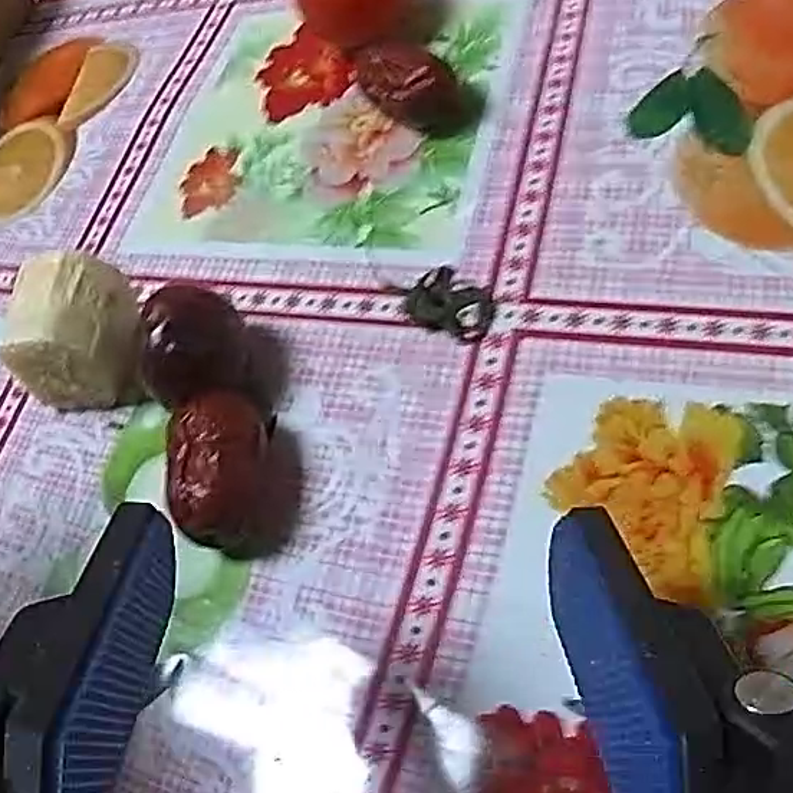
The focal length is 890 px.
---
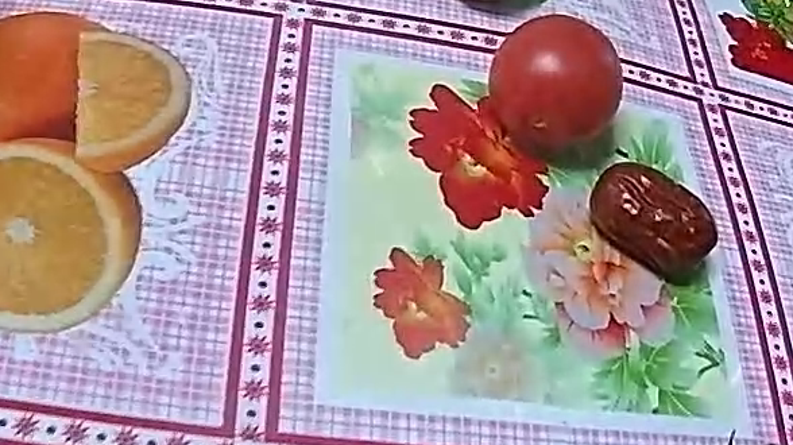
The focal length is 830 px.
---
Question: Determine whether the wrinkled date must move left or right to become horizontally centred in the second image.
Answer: left

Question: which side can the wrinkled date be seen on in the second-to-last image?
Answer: left

